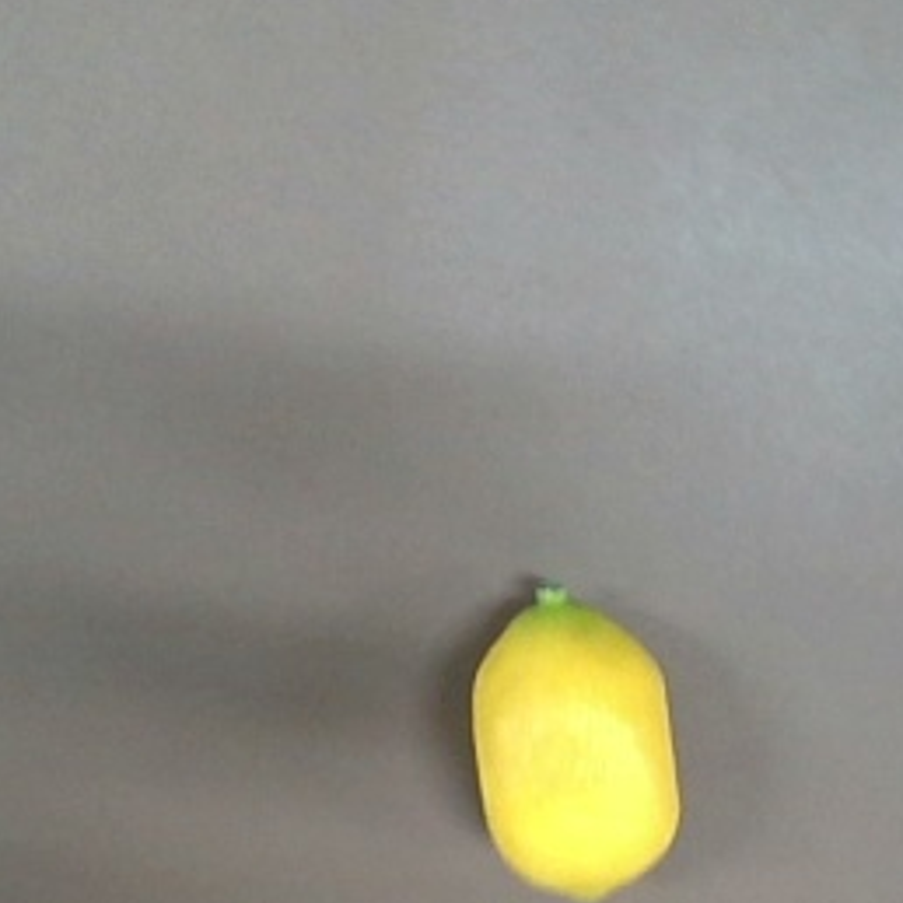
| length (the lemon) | 0.091 m |
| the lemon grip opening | 0.053 m |
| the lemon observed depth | 0.368 m |
